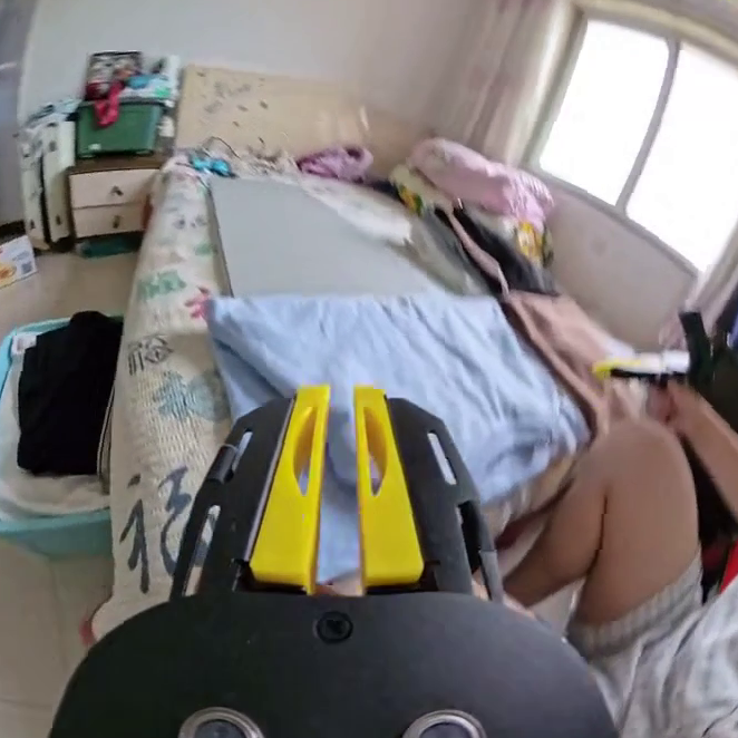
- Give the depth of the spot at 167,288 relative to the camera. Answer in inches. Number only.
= 19
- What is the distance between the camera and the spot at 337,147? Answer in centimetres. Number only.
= 199
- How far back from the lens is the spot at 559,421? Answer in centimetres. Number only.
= 52
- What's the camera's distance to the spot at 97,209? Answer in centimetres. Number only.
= 115
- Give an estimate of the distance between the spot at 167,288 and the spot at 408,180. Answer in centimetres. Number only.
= 188
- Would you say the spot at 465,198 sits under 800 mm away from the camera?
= no
